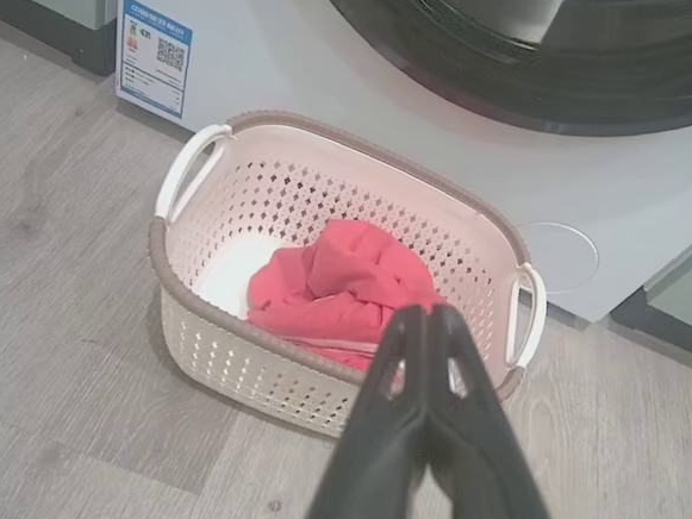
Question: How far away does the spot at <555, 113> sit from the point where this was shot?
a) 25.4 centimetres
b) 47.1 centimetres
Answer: b

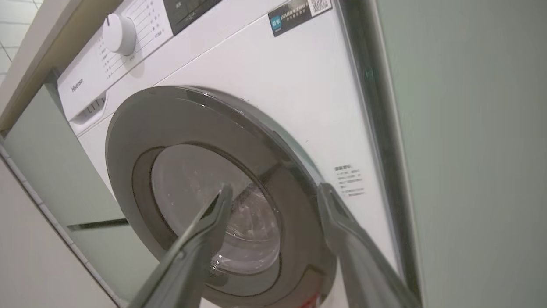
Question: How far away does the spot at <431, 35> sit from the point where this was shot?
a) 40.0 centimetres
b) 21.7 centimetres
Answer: b

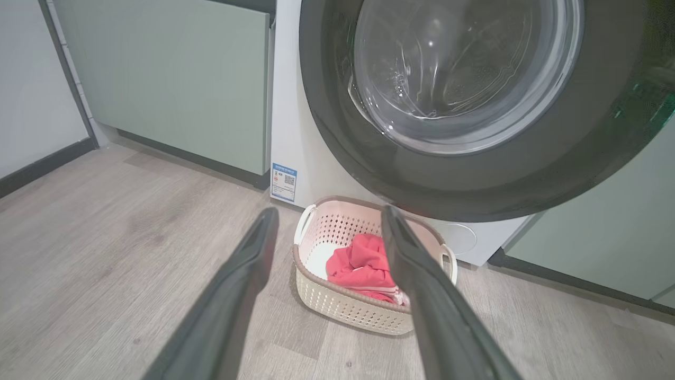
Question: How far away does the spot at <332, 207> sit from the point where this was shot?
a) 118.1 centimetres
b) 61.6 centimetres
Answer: b

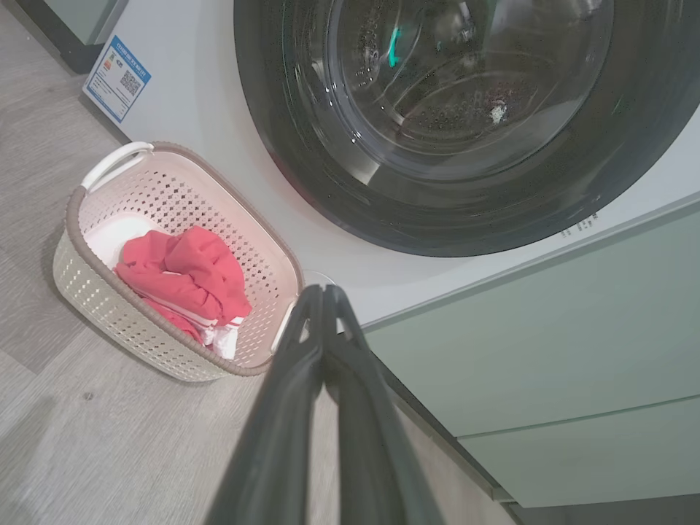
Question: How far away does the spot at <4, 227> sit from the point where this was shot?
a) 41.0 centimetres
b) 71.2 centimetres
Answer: a

